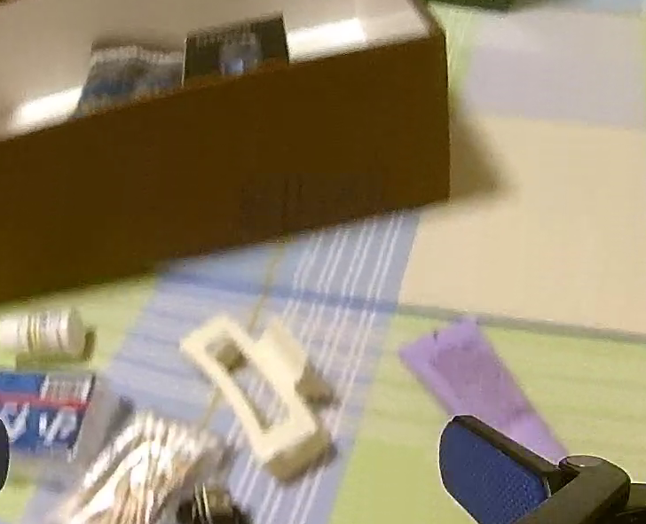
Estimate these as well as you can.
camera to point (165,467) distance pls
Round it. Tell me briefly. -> Looks like 29 centimeters.
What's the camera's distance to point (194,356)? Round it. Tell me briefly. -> 32 centimeters, roughly.
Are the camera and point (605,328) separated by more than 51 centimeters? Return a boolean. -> False
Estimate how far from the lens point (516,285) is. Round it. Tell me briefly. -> About 35 centimeters.
